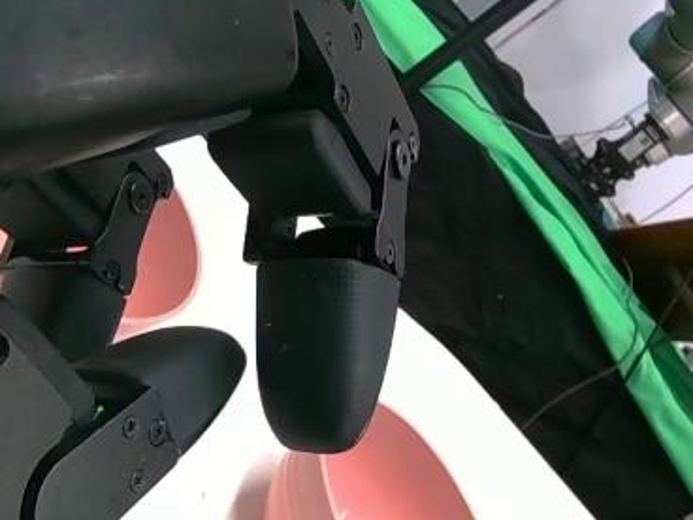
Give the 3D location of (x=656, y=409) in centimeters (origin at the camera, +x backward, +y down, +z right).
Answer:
(-97.7, 19.5, 40.0)

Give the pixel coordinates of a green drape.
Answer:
(579, 230)

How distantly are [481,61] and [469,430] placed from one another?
78.0cm

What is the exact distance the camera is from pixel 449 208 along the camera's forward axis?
919mm

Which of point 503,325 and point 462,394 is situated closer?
point 462,394

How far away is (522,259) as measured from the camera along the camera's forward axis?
93.3 cm

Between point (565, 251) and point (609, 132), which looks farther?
point (609, 132)

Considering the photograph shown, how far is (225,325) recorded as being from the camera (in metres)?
0.398

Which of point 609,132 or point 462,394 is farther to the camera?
point 609,132

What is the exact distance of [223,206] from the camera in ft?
1.574

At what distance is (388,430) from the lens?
1.184 ft

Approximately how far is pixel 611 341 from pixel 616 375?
0.167ft

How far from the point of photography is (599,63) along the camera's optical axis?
6.566ft

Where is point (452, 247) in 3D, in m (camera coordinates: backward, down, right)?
(-0.933, -0.015, 0.131)

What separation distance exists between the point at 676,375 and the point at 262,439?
856 mm

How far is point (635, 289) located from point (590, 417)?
1.088 ft

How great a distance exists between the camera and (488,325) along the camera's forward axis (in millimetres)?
962

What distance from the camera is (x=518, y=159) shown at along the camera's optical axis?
39.15 inches
